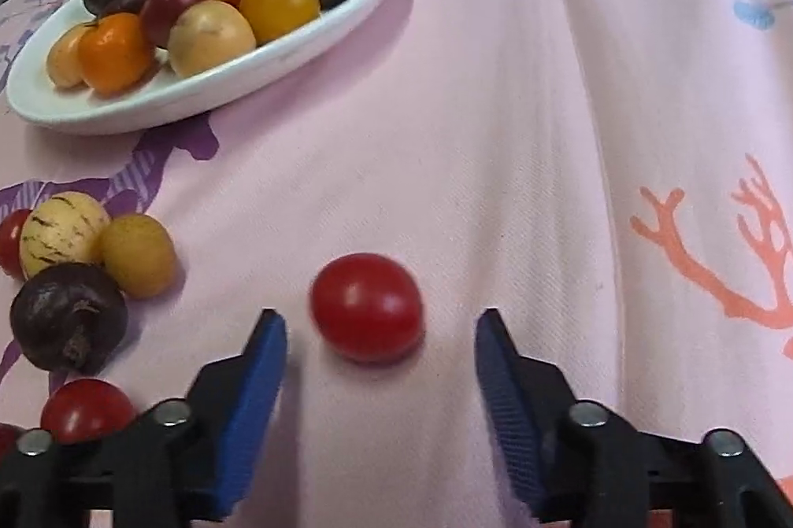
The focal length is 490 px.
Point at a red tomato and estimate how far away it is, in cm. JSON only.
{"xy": [366, 308], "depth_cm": 11.6}
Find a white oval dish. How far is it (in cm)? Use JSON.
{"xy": [302, 56], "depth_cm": 19.6}
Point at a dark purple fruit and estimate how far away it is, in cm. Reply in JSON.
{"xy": [69, 317], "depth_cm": 12.0}
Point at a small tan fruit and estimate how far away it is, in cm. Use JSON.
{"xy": [138, 254], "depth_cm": 14.0}
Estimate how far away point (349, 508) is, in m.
0.103
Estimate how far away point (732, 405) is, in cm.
9.6
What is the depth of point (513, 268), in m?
0.137
